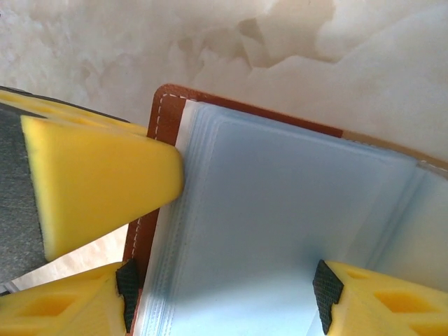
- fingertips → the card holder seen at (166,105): 59 millimetres.
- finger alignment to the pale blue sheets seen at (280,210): Right 16 millimetres and up 25 millimetres.
